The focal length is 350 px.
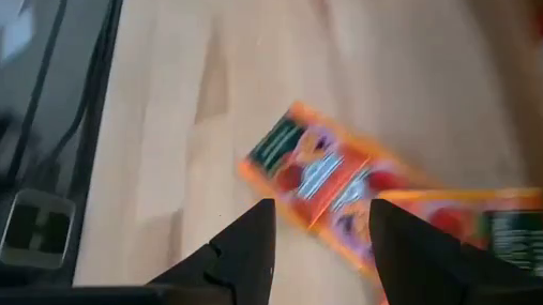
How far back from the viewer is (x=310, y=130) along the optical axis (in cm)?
23.6

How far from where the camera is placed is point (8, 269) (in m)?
0.238

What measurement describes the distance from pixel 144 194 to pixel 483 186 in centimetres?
23.4

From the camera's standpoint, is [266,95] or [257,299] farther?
[266,95]

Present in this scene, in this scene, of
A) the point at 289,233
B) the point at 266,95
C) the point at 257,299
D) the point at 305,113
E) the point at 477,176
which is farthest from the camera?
the point at 266,95

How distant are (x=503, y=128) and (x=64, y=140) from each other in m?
0.341

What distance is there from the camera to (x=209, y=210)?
24.5cm

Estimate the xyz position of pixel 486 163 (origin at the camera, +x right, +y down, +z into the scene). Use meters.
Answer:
(0.120, 0.006, 0.184)

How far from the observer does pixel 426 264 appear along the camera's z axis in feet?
0.220

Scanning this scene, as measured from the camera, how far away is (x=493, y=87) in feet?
0.656

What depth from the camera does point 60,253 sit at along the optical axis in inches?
10.30

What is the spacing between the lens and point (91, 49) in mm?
396

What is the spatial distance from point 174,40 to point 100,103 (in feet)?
0.311

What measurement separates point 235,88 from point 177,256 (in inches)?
5.32

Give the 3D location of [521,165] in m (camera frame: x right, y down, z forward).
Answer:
(0.135, 0.007, 0.177)

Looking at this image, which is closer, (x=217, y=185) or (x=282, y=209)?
(x=282, y=209)

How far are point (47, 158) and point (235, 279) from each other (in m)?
0.282

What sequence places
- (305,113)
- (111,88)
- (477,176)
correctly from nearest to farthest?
(477,176) → (305,113) → (111,88)

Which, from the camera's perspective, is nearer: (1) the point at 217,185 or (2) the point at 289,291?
(2) the point at 289,291

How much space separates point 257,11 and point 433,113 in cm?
18.7

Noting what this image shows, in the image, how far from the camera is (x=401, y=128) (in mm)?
213

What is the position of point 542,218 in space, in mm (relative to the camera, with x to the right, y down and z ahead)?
(129, 32, 155)

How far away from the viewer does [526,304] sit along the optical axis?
4.2 cm
